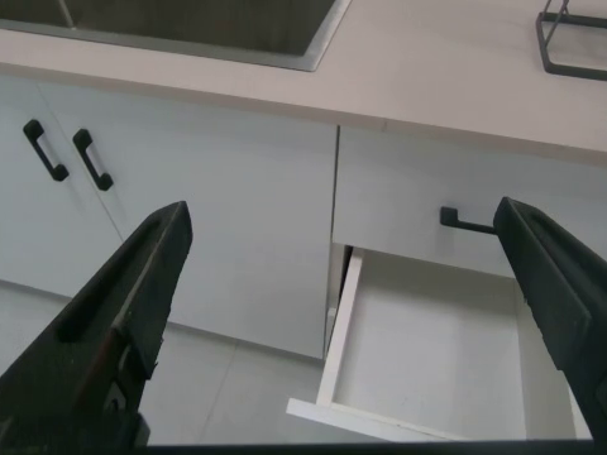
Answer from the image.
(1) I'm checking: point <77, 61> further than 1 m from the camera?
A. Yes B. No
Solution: B
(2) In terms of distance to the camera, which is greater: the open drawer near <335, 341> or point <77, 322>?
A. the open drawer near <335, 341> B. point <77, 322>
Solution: A
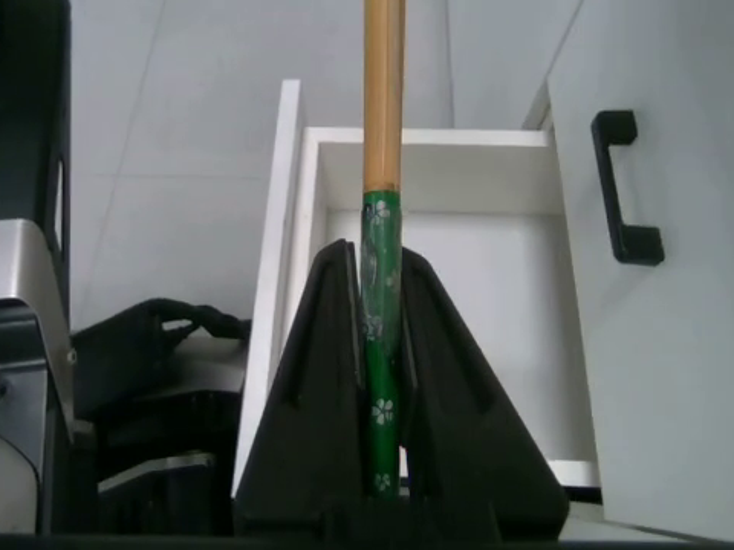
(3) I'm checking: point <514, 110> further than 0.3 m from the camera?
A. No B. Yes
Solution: B
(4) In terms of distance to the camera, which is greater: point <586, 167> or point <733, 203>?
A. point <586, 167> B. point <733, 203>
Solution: A
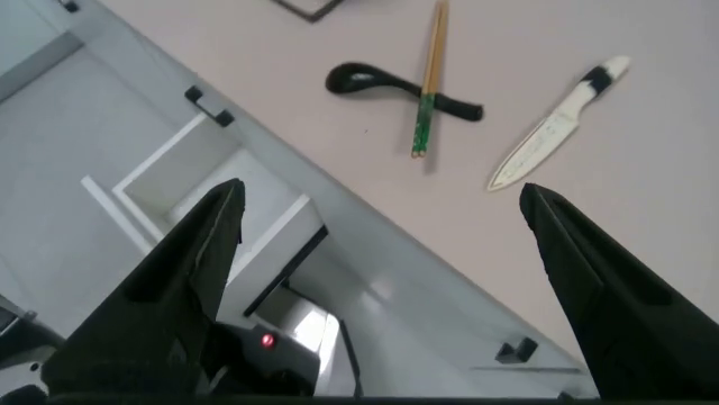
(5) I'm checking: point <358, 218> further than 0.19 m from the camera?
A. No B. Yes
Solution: B
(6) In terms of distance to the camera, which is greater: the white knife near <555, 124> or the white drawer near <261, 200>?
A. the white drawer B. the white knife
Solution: A
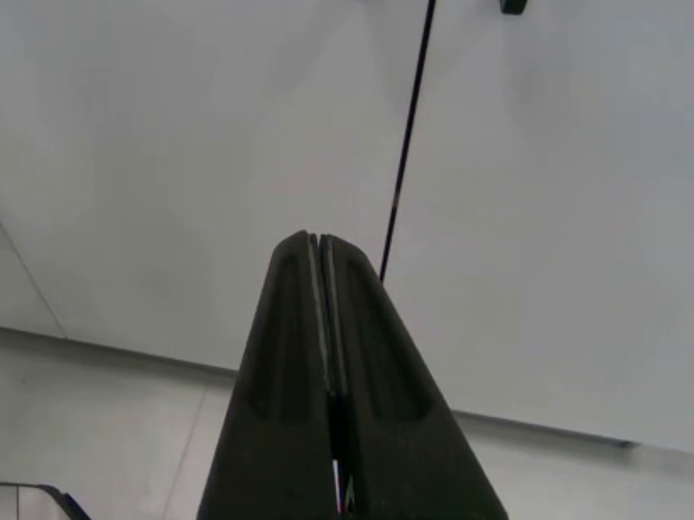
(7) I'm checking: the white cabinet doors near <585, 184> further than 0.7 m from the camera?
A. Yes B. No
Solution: B
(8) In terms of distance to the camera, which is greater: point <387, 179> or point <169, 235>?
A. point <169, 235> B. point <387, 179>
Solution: A
